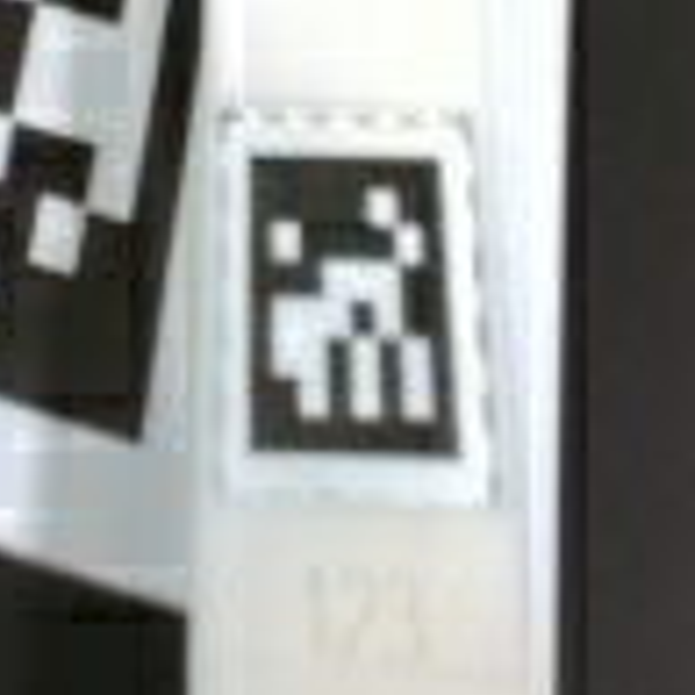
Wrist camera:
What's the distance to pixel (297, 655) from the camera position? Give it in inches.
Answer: Looks like 3.8 inches.
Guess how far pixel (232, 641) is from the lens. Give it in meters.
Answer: I'd estimate 0.097 meters.
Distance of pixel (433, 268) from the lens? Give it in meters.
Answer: I'd estimate 0.111 meters.
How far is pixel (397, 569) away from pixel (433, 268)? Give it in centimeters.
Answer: It comes to 1.9 centimeters.
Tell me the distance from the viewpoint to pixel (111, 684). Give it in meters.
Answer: Its depth is about 0.128 meters.
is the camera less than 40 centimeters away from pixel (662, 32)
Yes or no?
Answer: yes
